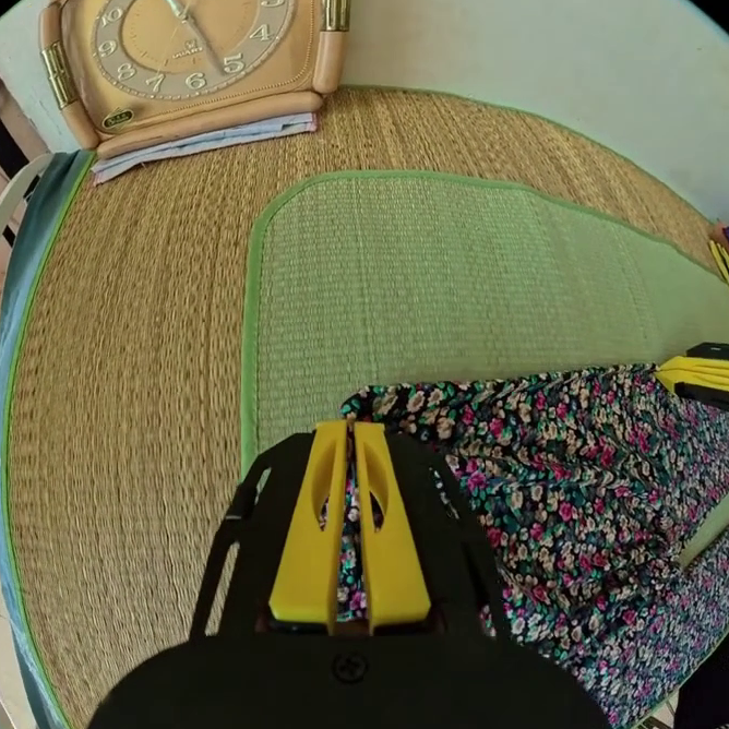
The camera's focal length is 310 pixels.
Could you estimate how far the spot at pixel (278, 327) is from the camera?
10.7 inches or so.
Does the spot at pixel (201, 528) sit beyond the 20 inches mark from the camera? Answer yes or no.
No
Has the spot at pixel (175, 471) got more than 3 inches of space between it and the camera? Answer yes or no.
Yes
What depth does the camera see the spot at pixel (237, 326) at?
Somewhere near 10.6 inches.
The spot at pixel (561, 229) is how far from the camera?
About 14.3 inches from the camera.
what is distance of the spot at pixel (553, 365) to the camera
Around 11.2 inches.
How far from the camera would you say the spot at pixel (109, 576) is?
The spot at pixel (109, 576) sits about 6.8 inches away.
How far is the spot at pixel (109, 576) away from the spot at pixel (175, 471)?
That's roughly 5.2 inches.
